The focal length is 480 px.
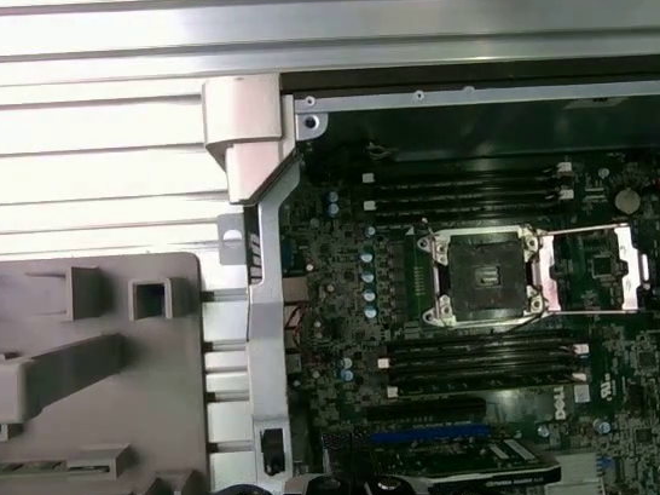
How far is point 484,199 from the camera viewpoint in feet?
1.216

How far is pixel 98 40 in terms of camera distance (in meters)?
0.386

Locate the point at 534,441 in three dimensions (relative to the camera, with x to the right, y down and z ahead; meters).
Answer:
(0.157, 0.148, 0.363)

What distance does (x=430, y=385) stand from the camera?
14.15 inches

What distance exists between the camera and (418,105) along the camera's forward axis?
0.221 meters

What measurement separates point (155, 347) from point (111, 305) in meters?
0.048

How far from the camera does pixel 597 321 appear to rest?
1.220ft

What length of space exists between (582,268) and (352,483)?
0.321 m

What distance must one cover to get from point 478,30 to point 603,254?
0.678 feet

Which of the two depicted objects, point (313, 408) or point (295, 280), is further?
point (313, 408)

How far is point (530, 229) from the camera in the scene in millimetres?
369

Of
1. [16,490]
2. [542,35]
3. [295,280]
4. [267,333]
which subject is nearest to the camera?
[267,333]

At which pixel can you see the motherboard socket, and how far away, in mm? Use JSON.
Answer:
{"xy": [486, 276], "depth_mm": 367}

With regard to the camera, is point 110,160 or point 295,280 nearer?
point 295,280

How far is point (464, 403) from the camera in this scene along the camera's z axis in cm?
36.1

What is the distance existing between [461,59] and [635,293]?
0.728 ft

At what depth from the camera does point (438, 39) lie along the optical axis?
399mm

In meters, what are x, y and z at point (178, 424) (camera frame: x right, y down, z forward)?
(-0.118, 0.137, 0.365)
